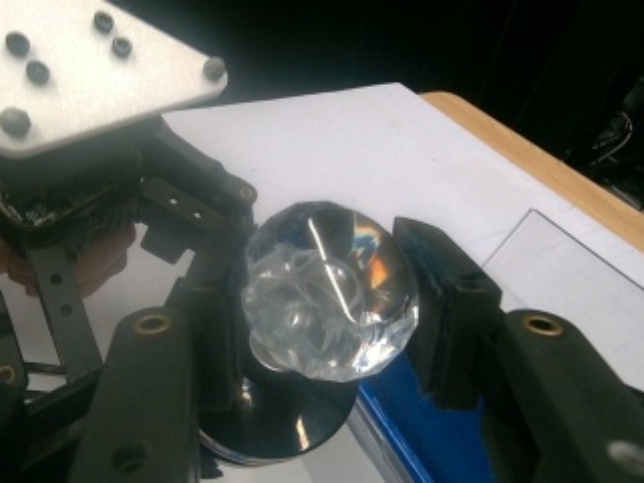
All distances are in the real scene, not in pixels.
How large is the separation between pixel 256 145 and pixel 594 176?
1.755m

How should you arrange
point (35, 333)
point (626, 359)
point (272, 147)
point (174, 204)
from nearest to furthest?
1. point (174, 204)
2. point (626, 359)
3. point (35, 333)
4. point (272, 147)

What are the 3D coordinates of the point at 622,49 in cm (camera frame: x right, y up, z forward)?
(81.2, 52.3, 125.3)

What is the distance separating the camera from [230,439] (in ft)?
0.300

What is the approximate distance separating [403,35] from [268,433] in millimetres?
1333

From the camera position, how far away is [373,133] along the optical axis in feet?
1.581

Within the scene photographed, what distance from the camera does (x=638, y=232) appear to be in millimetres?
451

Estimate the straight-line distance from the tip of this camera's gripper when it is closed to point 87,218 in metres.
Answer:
0.086

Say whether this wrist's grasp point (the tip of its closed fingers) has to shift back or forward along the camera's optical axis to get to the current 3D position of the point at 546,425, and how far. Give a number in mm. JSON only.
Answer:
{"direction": "back", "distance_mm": 56}

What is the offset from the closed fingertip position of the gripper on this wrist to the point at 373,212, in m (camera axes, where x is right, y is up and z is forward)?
(0.044, 0.032, 0.266)

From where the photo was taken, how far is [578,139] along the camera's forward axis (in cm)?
167.3

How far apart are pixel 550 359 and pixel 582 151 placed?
6.339 feet

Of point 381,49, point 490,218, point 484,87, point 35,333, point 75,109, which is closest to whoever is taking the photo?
point 75,109

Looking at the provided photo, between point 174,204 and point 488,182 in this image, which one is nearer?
point 174,204

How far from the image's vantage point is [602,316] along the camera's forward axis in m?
0.230

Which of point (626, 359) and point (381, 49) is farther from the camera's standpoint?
point (381, 49)

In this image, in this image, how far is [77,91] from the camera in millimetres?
92

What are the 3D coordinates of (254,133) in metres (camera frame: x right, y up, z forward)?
(-0.070, 0.111, 0.445)

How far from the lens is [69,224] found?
0.452 ft

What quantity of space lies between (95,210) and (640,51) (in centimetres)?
192.1

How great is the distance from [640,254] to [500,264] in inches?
8.40

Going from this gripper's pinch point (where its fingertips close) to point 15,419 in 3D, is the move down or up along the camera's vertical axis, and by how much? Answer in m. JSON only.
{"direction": "down", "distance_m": 0.017}

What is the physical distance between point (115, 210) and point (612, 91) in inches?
74.12

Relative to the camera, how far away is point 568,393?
5.9 cm

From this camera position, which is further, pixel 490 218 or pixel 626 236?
pixel 626 236

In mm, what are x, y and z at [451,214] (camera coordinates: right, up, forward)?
(113, 24, 396)

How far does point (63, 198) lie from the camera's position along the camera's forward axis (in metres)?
0.134
